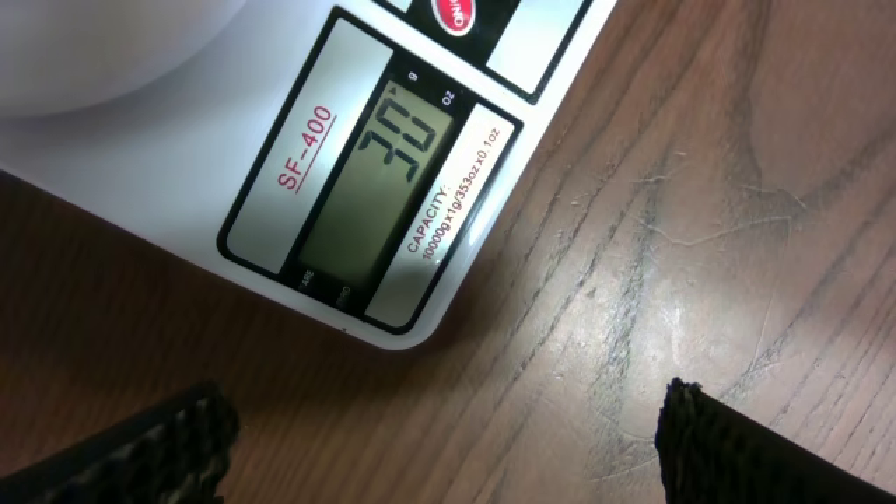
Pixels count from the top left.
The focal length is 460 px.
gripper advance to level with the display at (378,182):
1.8 inches
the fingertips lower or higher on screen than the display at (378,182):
Lower
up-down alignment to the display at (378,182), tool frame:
1.4 inches up
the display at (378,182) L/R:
Left
